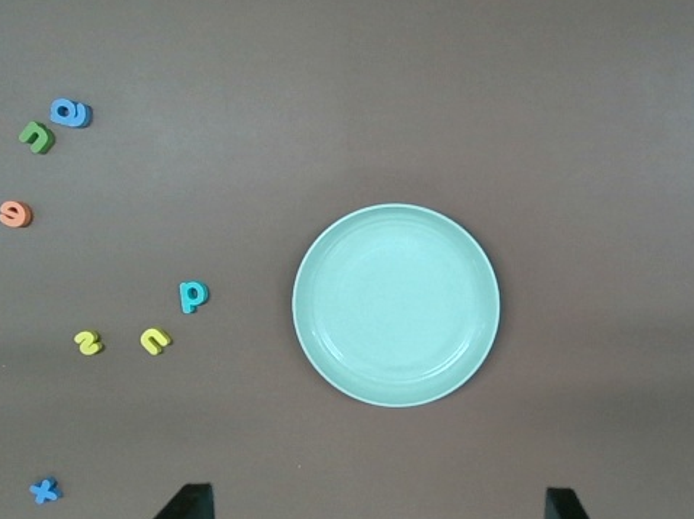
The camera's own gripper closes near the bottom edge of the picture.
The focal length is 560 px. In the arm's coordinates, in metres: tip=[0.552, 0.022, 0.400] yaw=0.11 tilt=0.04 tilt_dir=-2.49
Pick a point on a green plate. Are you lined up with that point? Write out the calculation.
Green plate: pixel (397, 306)
Going straight down, the gripper lands at: (420, 302)
Offset right in the image ≈ -0.024 m
Offset up in the image ≈ -0.004 m
Image right, in the arm's axes = (cos(yaw), sin(yaw)) = (cos(0.11), sin(0.11)) = (0.994, 0.110)
Image up, in the arm's axes = (-sin(yaw), cos(yaw)) = (-0.110, 0.994)
Move = offset right × image right + offset up × image up = -0.024 × (0.994, 0.110) + (-0.004) × (-0.110, 0.994) = (-0.023, -0.007) m
Goal = tip + move = (0.552, 0.022) + (-0.023, -0.007) = (0.529, 0.015) m
Length of the move = √((-0.023)² + (-0.007)²) = 0.024 m
Lined up (within 0.02 m)? 0.024 ≥ 0.02, so no
